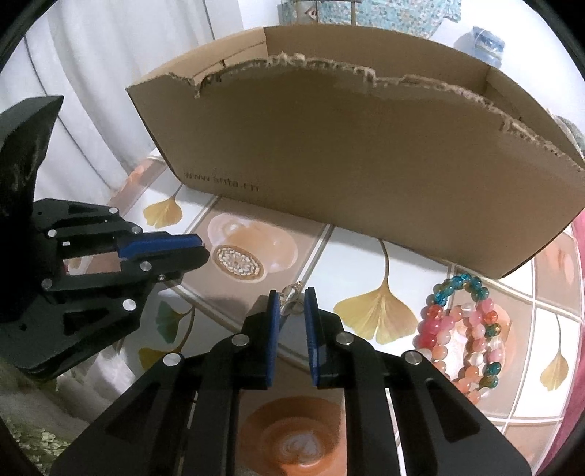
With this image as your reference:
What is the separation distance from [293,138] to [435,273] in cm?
12.1

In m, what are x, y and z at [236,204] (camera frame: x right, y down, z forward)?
(-0.042, -0.030, 0.173)

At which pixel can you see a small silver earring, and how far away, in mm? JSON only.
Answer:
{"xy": [288, 298], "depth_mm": 131}

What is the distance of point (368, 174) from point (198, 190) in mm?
147

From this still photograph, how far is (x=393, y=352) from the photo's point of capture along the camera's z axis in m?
0.106

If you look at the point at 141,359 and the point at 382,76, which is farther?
the point at 382,76

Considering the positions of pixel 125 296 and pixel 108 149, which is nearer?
pixel 125 296

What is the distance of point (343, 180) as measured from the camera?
11.1cm

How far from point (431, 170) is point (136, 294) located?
0.148 metres

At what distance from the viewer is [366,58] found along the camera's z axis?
190mm

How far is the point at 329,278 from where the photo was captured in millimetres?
134

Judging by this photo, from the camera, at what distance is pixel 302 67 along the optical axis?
0.064 m

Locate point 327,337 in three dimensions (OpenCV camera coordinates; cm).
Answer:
(1.5, 3.6, 8.0)

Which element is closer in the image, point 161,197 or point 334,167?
point 334,167

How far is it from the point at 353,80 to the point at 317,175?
0.059 meters

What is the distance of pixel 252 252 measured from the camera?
5.88 inches

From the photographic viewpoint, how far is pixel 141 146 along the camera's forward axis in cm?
94.0

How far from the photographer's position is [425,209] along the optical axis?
0.331 ft
